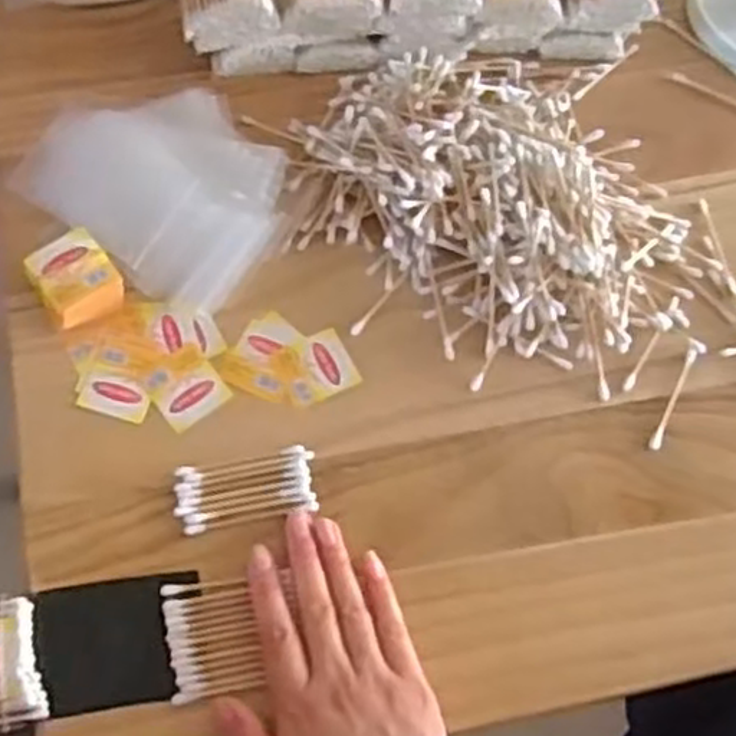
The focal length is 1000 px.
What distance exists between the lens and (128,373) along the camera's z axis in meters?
0.574

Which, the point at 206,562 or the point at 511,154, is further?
the point at 511,154

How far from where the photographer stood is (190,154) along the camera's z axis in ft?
1.959

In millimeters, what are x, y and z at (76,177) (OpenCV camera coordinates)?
(-177, -116, 595)

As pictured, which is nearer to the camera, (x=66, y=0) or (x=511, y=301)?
(x=511, y=301)

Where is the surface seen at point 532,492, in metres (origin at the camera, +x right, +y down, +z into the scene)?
(0.091, 0.068, 0.564)

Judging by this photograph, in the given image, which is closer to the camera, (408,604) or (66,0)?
(408,604)

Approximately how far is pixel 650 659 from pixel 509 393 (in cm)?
15.9

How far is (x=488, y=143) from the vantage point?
24.00 inches

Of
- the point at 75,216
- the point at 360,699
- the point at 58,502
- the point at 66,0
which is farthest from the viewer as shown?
the point at 66,0

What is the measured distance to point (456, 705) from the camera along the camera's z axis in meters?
0.506

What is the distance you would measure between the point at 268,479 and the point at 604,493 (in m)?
0.187

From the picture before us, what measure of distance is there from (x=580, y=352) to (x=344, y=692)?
23.9 cm

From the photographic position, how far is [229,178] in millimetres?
601

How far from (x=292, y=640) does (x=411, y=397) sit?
6.09 inches

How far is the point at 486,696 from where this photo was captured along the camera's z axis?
1.674 ft

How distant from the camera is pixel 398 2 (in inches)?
24.43

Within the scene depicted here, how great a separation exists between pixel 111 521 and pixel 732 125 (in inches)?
19.07

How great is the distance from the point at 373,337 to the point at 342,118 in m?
0.146

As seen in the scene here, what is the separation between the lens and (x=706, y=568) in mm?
551

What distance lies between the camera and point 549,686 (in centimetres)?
51.7

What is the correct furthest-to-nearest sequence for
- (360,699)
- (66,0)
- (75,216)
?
(66,0) → (75,216) → (360,699)

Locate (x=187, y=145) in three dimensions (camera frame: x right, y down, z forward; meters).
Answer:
(-0.110, -0.136, 0.597)
